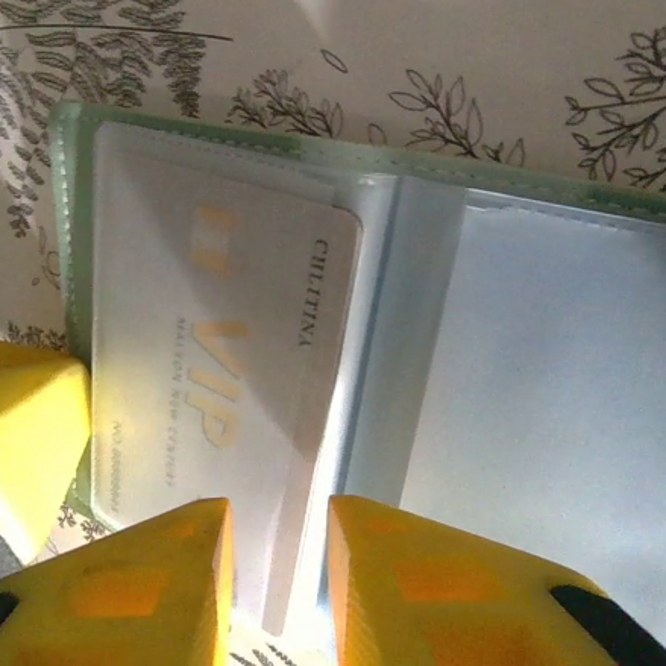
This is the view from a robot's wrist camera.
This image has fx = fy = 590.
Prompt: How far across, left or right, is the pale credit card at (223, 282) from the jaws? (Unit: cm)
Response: Lining my fingers up with the pale credit card takes a sideways move of 0.9 centimetres to the left.

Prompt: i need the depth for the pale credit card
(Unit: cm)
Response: From where the picture was taken, the pale credit card is about 10.3 centimetres away.

